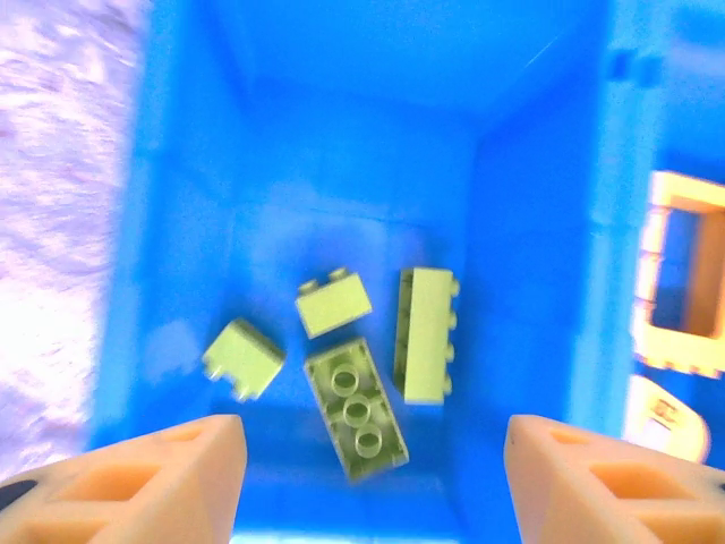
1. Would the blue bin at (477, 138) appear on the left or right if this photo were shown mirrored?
left
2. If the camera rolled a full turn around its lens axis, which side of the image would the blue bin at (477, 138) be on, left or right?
right
